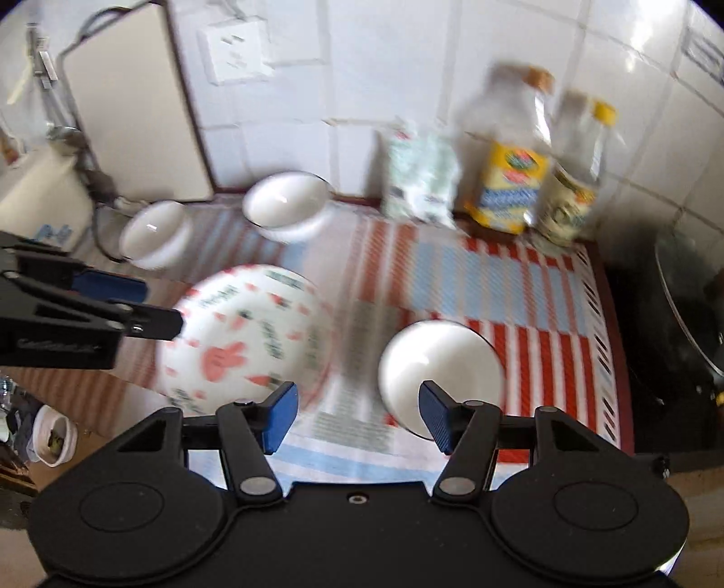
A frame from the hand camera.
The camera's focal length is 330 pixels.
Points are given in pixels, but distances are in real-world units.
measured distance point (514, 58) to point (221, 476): 57.1 centimetres.
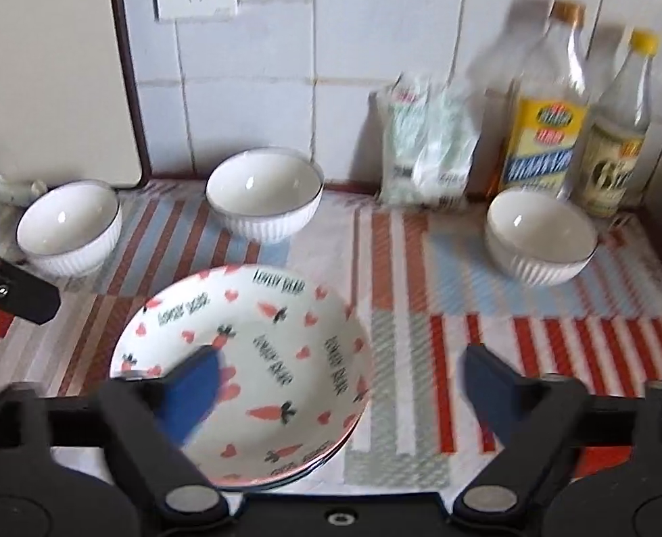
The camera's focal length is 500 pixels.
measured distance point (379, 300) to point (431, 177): 15.5 centimetres.
